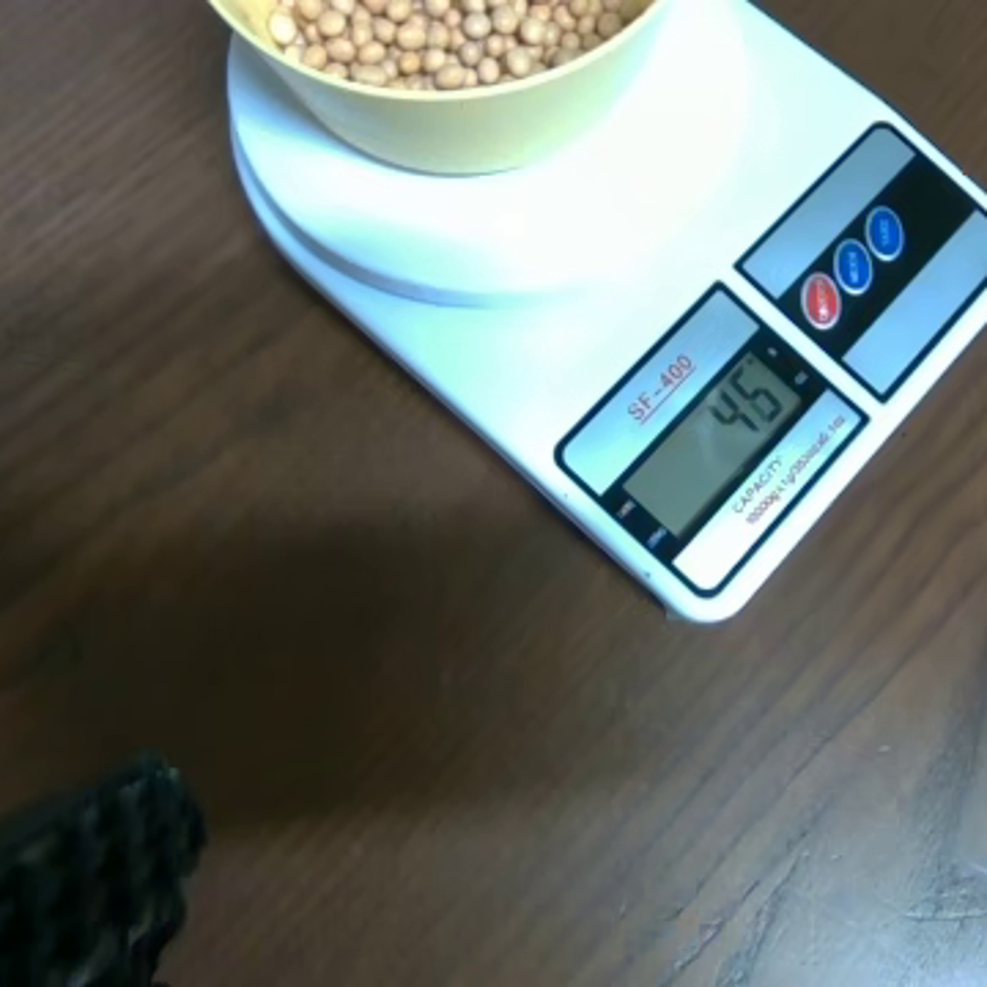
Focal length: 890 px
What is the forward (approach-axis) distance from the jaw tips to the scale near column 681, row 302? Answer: 16.6 cm
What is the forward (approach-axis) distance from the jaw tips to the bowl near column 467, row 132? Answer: 15.6 cm
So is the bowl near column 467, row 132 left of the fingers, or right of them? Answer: left
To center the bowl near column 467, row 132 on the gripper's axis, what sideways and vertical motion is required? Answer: left by 3.5 cm, up by 5.6 cm
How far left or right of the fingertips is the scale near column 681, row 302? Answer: right by 1.7 cm
